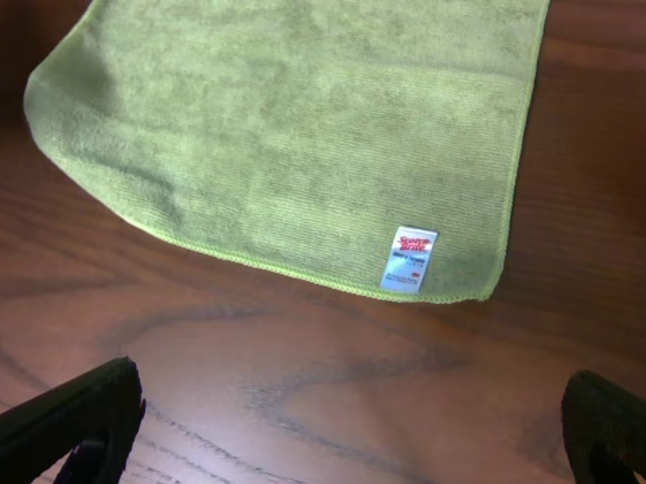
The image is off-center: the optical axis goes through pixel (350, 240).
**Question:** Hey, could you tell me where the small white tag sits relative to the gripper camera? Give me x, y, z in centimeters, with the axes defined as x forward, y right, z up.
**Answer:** (23.7, 3.5, 0.0)

